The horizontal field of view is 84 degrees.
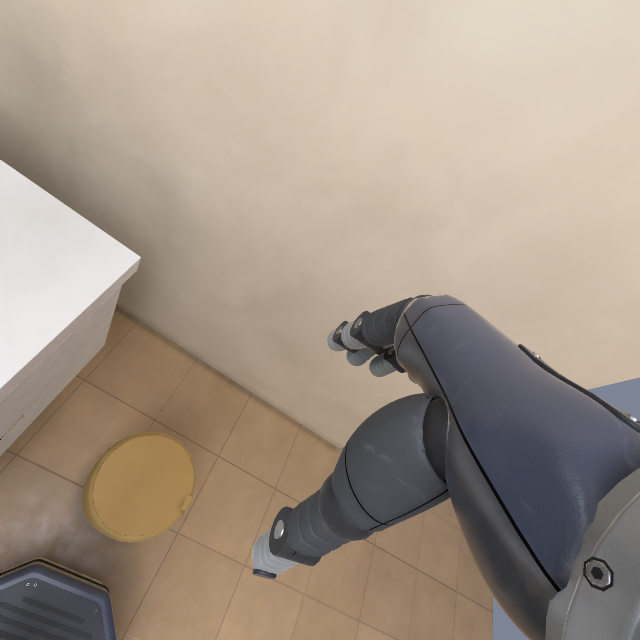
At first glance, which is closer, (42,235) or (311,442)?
(42,235)

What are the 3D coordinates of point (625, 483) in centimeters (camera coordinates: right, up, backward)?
(5.1, -2.7, -5.9)

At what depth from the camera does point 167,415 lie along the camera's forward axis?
1.451 metres

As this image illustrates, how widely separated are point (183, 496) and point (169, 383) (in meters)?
0.531

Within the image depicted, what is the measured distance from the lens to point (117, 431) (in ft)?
4.371

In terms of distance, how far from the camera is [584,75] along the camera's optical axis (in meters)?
0.529

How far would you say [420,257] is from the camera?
2.787 feet

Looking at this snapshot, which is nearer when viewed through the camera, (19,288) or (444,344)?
(444,344)

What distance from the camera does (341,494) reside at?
0.358 ft

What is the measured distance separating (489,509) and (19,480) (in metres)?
1.532

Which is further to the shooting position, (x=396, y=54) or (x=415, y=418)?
(x=396, y=54)

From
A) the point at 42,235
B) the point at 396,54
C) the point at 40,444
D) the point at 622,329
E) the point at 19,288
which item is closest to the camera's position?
the point at 396,54

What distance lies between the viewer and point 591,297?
2.560 ft

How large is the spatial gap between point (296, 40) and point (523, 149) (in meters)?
0.440

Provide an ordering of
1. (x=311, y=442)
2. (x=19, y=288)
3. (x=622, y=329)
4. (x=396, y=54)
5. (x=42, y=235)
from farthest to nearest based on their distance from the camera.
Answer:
1. (x=311, y=442)
2. (x=622, y=329)
3. (x=42, y=235)
4. (x=19, y=288)
5. (x=396, y=54)

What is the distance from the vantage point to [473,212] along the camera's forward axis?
2.396 feet

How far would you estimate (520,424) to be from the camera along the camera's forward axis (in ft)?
0.238

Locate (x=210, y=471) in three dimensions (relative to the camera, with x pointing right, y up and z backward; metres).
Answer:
(-0.450, -0.623, -1.455)

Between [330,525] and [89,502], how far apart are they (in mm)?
1175

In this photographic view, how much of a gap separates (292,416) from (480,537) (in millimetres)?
1733

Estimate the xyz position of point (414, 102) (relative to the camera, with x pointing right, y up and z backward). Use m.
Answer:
(0.167, 0.384, -0.625)

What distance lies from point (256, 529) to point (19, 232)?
1338mm

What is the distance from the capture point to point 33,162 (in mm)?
1049
